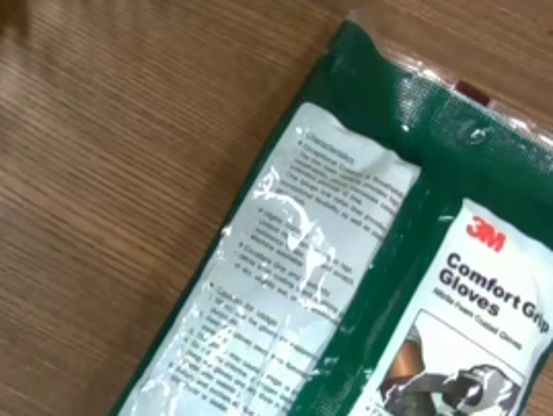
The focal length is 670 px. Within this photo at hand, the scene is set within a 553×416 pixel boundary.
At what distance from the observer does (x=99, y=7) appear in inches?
10.57

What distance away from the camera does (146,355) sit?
0.776 ft

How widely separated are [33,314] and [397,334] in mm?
135

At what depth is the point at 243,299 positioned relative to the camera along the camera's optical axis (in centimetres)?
24.2

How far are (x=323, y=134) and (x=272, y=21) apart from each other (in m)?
0.056

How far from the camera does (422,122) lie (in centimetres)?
28.1

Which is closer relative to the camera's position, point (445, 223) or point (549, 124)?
point (445, 223)

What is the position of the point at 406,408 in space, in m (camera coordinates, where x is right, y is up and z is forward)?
(0.045, -0.071, 0.243)

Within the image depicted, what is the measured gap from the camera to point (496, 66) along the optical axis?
29.7 centimetres

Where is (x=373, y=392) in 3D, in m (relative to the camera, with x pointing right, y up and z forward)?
(0.033, -0.065, 0.241)

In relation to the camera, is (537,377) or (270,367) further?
(537,377)

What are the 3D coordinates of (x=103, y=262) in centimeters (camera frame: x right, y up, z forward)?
(-6.7, -2.1, 25.2)

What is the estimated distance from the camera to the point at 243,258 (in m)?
0.245

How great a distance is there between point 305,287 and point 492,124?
0.348 feet

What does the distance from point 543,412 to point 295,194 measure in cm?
13.1

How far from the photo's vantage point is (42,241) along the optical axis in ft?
0.814

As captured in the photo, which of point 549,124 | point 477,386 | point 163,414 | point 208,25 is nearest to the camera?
point 163,414

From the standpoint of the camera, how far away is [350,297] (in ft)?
0.810

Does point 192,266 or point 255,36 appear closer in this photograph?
point 192,266

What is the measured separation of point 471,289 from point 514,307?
19 mm

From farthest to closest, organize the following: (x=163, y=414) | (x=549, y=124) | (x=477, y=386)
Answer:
(x=549, y=124) → (x=477, y=386) → (x=163, y=414)

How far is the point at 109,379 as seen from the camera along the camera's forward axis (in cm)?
24.5

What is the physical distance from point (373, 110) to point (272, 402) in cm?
12.0
